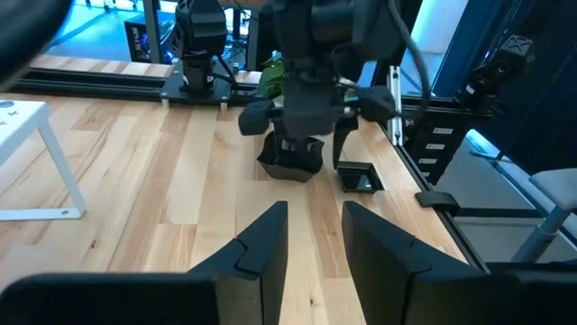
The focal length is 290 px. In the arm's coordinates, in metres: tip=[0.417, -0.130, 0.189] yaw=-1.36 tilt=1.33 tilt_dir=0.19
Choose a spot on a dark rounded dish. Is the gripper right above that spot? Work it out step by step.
Dark rounded dish: at (290, 155)
Where the gripper would land: below the picture
Gap right in the picture ≈ 0.000 m
Gap up in the picture ≈ 0.257 m
Picture right, in the arm's axes = (cos(yaw), sin(yaw)) = (cos(-1.36), sin(-1.36)) = (0.209, -0.978)
Picture up, in the arm's axes = (-sin(yaw), cos(yaw)) = (0.978, 0.209)
Move = gap right × picture right + gap up × picture up = 0.000 × (0.209, -0.978) + 0.257 × (0.978, 0.209) = (0.251, 0.054) m
New position = tip + move = (0.417, -0.130) + (0.251, 0.054) = (0.668, -0.076) m
Length of the move = √(0.251² + 0.054²) = 0.257 m
Lined up (within 0.02 m)? 0.257 ≥ 0.02, so no
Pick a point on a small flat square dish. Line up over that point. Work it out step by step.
Small flat square dish: at (361, 179)
Where the gripper would land: below the picture
Gap right in the picture ≈ 0.109 m
Gap up in the picture ≈ 0.271 m
Picture right, in the arm's axes = (cos(yaw), sin(yaw)) = (cos(-1.36), sin(-1.36)) = (0.209, -0.978)
Picture up, in the arm's axes = (-sin(yaw), cos(yaw)) = (0.978, 0.209)
Move = gap right × picture right + gap up × picture up = 0.109 × (0.209, -0.978) + 0.271 × (0.978, 0.209) = (0.288, -0.050) m
New position = tip + move = (0.417, -0.130) + (0.288, -0.050) = (0.705, -0.180) m
Length of the move = √(0.288² + (-0.050)²) = 0.292 m
Already lined up (within 0.02 m)? 0.292 ≥ 0.02, so no
